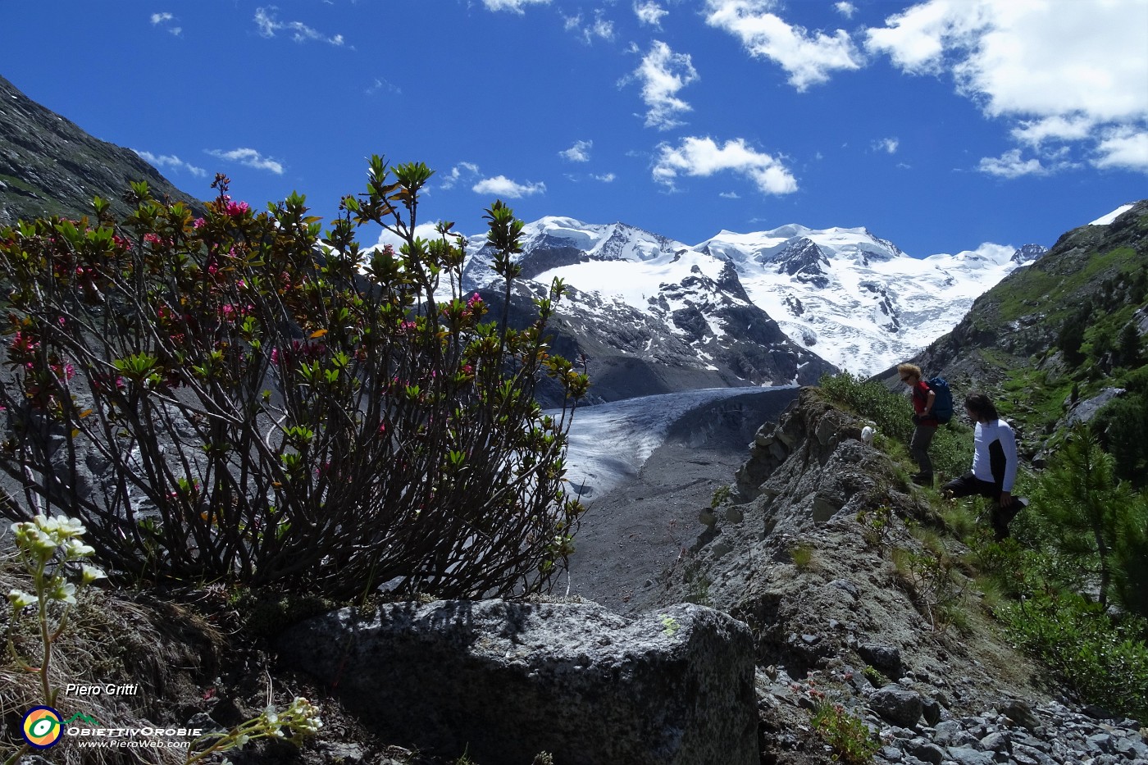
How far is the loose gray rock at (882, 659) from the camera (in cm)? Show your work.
Edges: (858, 644), (902, 671)
Actual span ≈ 36.5 cm
Span in the image = √((902 − 858)² + (671 − 644)²) = 52 px
Focal length ≈ 760 px
Distance = focal length × actual span ÷ span in the image = 760 × 36.5 ÷ 52 = 533.5 cm
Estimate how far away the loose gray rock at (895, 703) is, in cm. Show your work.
Edges: (870, 694), (922, 714)
Actual span ≈ 33.8 cm
Span in the image = √((922 − 870)² + (714 − 694)²) = 56 px
Distance = focal length × actual span ÷ span in the image = 760 × 33.8 ÷ 56 = 458.7 cm
